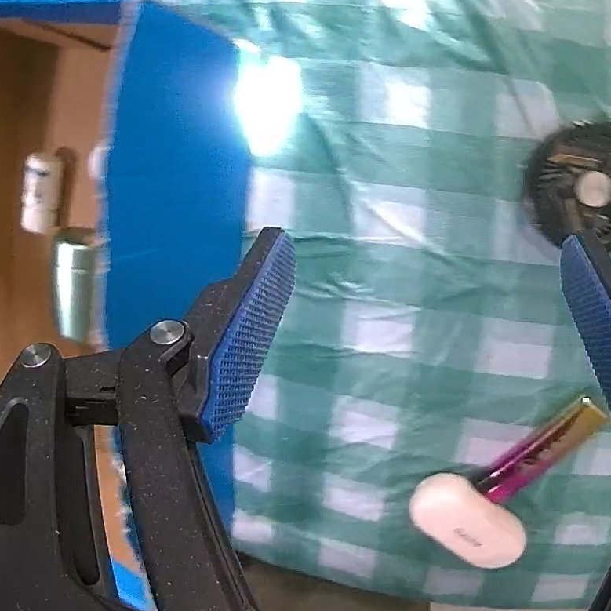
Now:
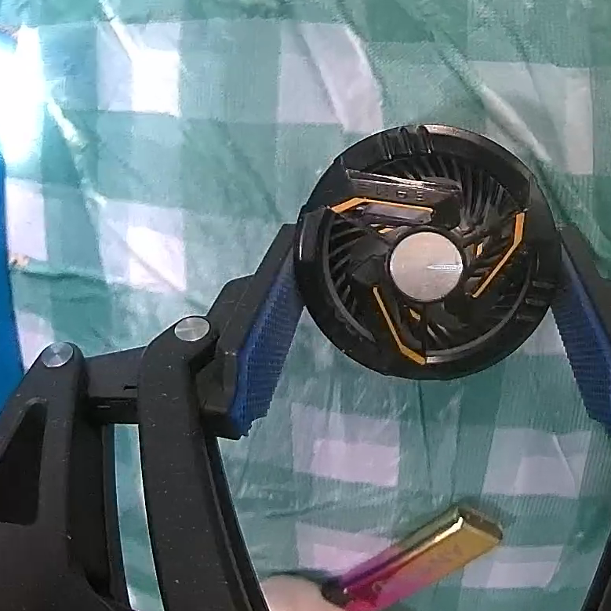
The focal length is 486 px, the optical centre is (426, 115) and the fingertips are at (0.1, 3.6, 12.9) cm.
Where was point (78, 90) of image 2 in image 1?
[337, 107]
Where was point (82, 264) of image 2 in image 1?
[330, 229]
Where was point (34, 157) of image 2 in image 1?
[286, 152]
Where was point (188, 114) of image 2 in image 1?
[433, 127]
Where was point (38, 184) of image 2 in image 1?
[288, 172]
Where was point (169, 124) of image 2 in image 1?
[419, 133]
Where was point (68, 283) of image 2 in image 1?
[312, 243]
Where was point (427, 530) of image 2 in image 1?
[559, 415]
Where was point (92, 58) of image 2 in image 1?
[353, 85]
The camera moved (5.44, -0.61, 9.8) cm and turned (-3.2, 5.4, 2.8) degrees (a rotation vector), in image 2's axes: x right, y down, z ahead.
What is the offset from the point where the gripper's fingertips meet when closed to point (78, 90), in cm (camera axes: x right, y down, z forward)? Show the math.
Match in image 1: (337, 107)
Lens distortion: too large to triangulate
Estimated depth ≈ 13.7 cm
Right of the camera ≈ -12.1 cm
Down from the camera ≈ -0.9 cm
From the fingertips = (right, down, depth) − fingertips = (-12.1, -0.9, 13.7) − (0.1, 3.6, 12.9) = (-12.2, -4.5, 0.8) cm
Between the fingers? no
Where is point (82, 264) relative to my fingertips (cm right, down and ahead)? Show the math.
Match in image 1: (330, 229)
Lens distortion: too large to triangulate
Estimated depth ≈ 13.4 cm
Right of the camera ≈ -12.2 cm
Down from the camera ≈ 5.3 cm
From the fingertips = (right, down, depth) − fingertips = (-12.2, 5.3, 13.4) − (0.1, 3.6, 12.9) = (-12.3, 1.7, 0.5) cm
Between the fingers? no
